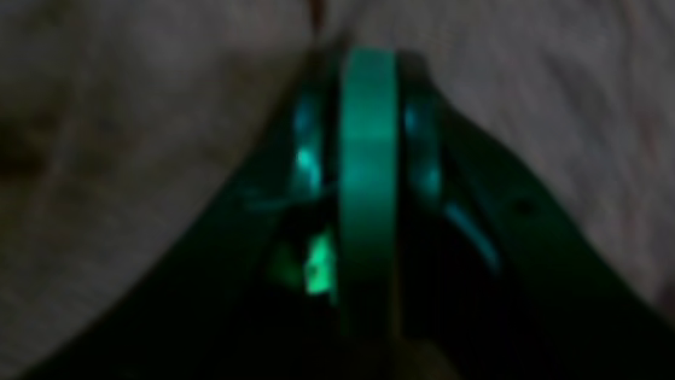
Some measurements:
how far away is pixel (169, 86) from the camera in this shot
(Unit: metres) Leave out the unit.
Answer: 0.121
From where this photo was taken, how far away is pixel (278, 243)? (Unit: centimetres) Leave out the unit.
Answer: 7.7
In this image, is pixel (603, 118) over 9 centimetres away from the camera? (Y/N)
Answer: Y
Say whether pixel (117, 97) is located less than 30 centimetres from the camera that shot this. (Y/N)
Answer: Y
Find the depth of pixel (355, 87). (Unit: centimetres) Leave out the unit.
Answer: 9.3
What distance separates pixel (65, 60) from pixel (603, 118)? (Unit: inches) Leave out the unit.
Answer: 4.0
